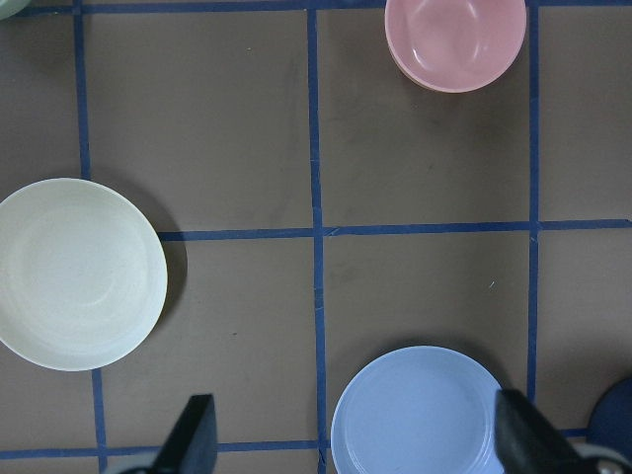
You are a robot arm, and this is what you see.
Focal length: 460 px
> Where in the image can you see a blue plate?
(419, 411)
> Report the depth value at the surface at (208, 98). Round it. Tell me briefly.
19 in.
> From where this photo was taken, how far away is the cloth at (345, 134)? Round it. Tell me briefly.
I can't spot any cloth.
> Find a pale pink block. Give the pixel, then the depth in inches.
I can't find the pale pink block in this picture.
